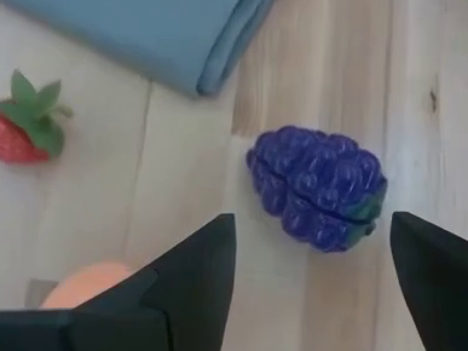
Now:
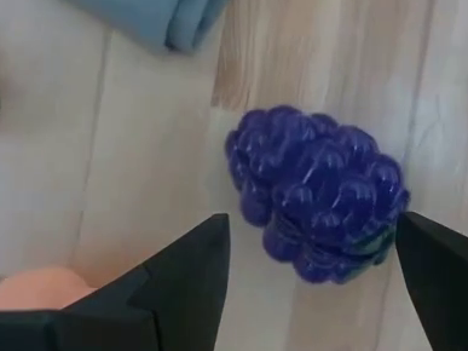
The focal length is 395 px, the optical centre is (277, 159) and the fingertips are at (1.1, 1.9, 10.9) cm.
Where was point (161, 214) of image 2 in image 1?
[193, 219]
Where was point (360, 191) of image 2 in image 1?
[350, 172]
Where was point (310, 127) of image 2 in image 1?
[310, 135]
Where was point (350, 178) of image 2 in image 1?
[342, 164]
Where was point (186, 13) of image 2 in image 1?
[213, 66]
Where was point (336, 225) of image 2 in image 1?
[335, 198]
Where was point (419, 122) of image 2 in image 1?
[389, 141]
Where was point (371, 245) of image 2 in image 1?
[362, 211]
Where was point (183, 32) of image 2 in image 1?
[210, 80]
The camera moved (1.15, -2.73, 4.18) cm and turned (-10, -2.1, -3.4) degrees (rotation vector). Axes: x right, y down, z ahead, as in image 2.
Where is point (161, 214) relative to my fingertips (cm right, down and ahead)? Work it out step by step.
Match in image 1: (193, 219)
Lens distortion: small
Without the rotation = (193, 219) rotated by (10, 2.1, 3.4) degrees = (207, 145)
Shift in y = 145 − 214 = -69 px
Pixels from centre = 145 − 159 = -14 px
Depth = (focal length × move down − pixels from centre × move ahead) ÷ shift = (395 × (-2.73) − (-14) × 4.18) ÷ (-69) = (-1078.35 − (-58.52)) ÷ (-69) = -1019.83 ÷ (-69) = 14.8 cm
Right of the camera = (x − centre x) × depth ÷ focal length = (161 − 277) × 14.8 ÷ 395 = -4.3 cm
Down from the camera = (y − centre y) × depth ÷ focal length = (214 − 159) × 14.8 ÷ 395 = 2.1 cm
From the fingertips = (right, down, depth) − fingertips = (-4.3, 2.1, 14.8) − (1.1, 1.9, 10.9) = (-5.4, 0.2, 3.9) cm
Between the fingers? no
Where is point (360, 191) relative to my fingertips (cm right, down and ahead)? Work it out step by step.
Match in image 1: (350, 172)
Lens distortion: small
Without the rotation = (350, 172) rotated by (10, 2.1, 3.4) degrees = (367, 107)
Shift in y = 107 − 191 = -84 px
Pixels from centre = 107 − 159 = -52 px
Depth = (focal length × move down − pixels from centre × move ahead) ÷ shift = (395 × (-2.73) − (-52) × 4.18) ÷ (-84) = (-1078.35 − (-217.36)) ÷ (-84) = -860.99 ÷ (-84) = 10.2 cm
Right of the camera = (x − centre x) × depth ÷ focal length = (360 − 277) × 10.2 ÷ 395 = 2.1 cm
Down from the camera = (y − centre y) × depth ÷ focal length = (191 − 159) × 10.2 ÷ 395 = 0.8 cm
From the fingertips = (right, down, depth) − fingertips = (2.1, 0.8, 10.2) − (1.1, 1.9, 10.9) = (1.0, -1.1, -0.7) cm
Between the fingers? maybe
